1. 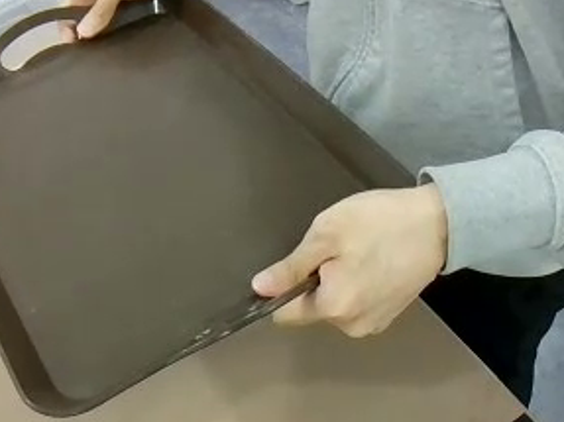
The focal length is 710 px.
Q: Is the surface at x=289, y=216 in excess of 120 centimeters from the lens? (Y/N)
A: N
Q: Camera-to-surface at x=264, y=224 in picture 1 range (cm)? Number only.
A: 50.5
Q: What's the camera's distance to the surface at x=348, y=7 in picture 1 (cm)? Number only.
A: 59.9
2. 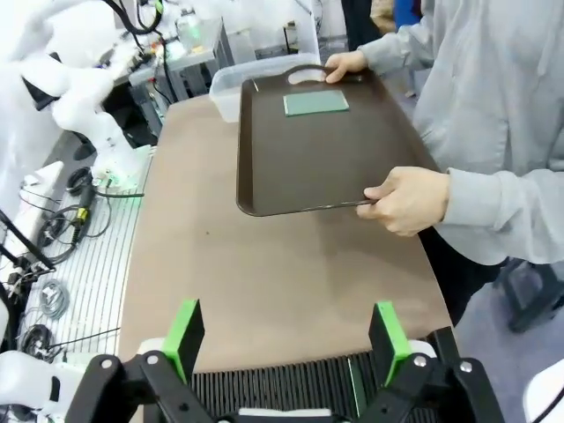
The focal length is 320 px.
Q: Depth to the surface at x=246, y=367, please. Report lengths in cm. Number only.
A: 46.7
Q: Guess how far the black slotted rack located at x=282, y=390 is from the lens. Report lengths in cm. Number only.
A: 41.9
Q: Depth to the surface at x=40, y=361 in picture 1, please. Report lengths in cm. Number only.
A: 43.1
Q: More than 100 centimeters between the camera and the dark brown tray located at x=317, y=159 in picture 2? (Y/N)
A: N
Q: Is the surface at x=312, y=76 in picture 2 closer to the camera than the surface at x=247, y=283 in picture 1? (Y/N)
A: N
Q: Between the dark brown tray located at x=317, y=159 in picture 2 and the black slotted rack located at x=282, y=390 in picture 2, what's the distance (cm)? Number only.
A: 35.2
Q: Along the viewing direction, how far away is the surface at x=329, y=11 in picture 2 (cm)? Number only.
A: 285.6
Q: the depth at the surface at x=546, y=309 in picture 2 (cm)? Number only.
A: 94.2
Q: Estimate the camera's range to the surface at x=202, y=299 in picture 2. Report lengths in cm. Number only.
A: 55.8
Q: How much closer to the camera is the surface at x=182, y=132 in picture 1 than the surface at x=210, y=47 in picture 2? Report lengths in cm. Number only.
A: 115.7
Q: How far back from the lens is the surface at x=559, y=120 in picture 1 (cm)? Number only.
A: 51.2
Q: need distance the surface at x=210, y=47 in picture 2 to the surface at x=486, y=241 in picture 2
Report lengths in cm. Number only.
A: 186.6
